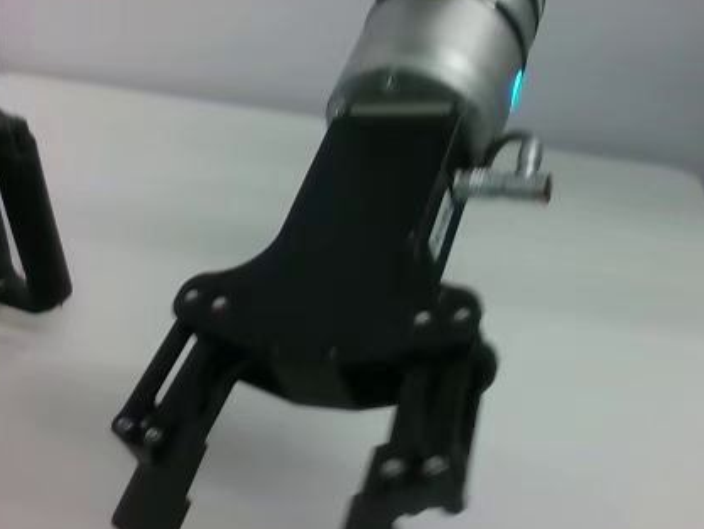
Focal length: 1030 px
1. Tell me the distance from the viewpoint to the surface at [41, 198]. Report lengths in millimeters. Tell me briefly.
The surface at [41, 198] appears at a camera distance of 444 millimeters.
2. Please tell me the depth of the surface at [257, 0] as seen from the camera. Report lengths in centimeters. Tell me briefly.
From where the picture was taken, the surface at [257, 0] is about 80.2 centimeters away.
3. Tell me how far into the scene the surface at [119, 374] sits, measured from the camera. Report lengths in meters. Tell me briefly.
The estimated depth of the surface at [119, 374] from the camera is 0.461 meters.
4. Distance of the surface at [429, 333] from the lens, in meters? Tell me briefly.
The estimated depth of the surface at [429, 333] from the camera is 0.268 meters.
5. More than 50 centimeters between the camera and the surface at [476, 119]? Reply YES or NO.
NO
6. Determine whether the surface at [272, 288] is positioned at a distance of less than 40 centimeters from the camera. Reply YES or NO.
YES
